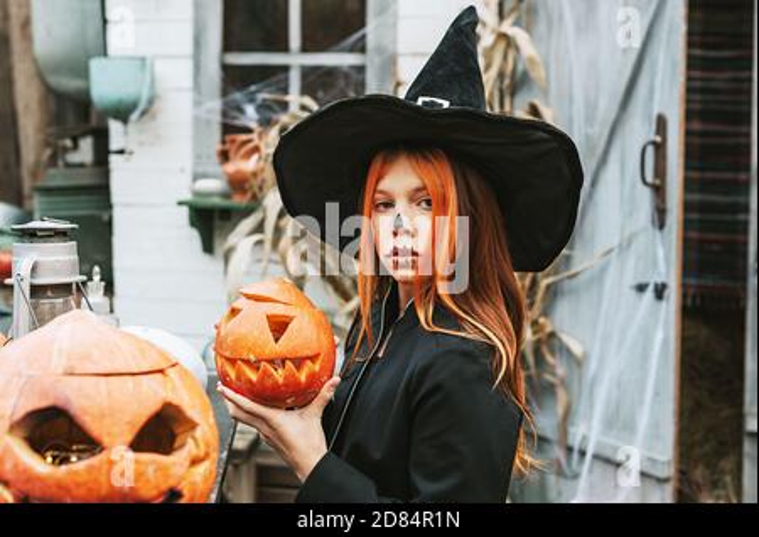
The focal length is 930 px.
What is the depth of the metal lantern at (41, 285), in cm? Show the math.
Opposite edges: (43, 218), (43, 325)
Physical span ≈ 16.9 cm
Span in pixels = 325 - 218 = 107 px
Distance from the camera = focal length · physical span / span in pixels = 930 · 16.9 / 107 = 146.9 cm
